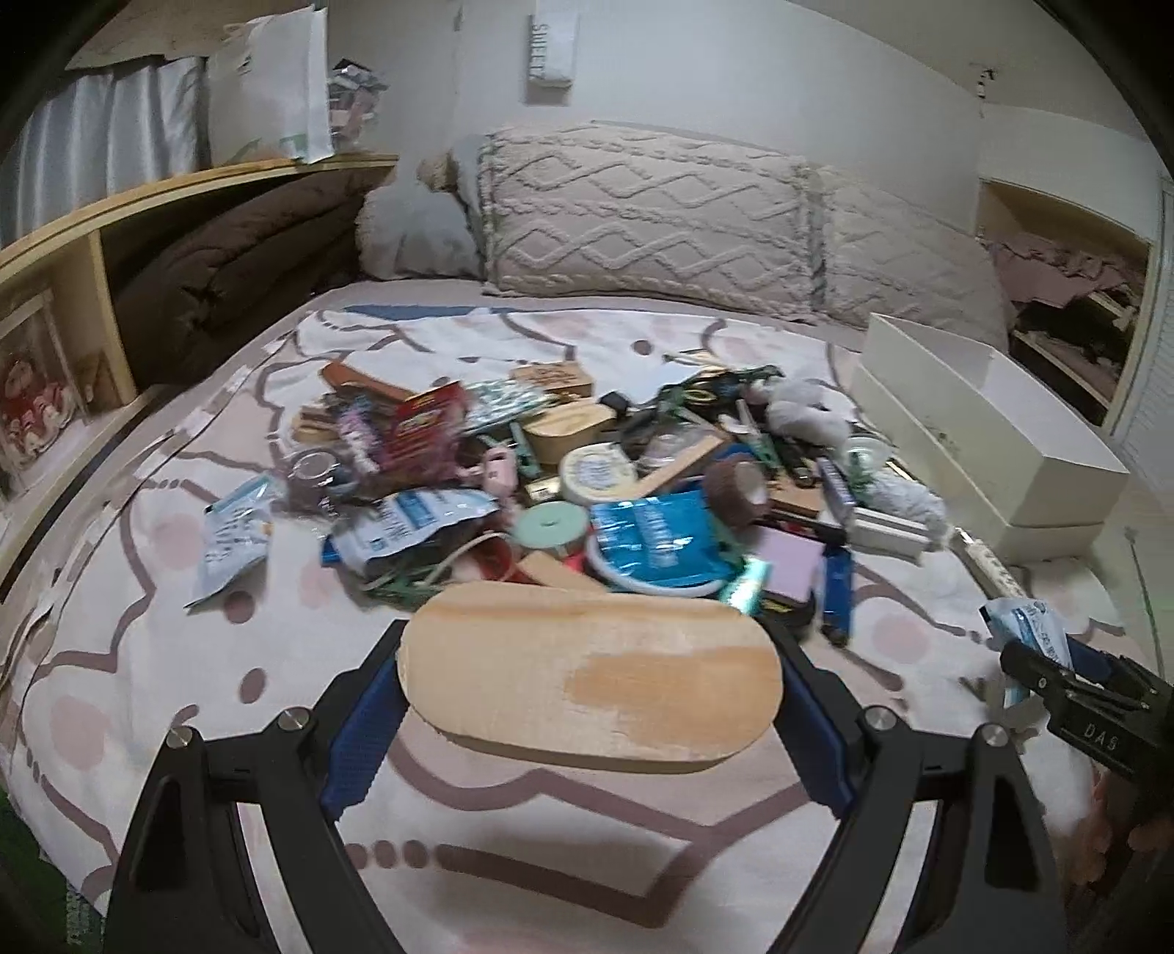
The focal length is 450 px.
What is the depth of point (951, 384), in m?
0.303
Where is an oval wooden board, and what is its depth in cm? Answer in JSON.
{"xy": [540, 674], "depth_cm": 8.6}
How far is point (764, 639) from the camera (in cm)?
8.9
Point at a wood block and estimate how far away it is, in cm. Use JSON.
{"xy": [569, 379], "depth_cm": 43.4}
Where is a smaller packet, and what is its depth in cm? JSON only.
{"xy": [238, 525], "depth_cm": 22.6}
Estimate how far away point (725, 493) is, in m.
0.255
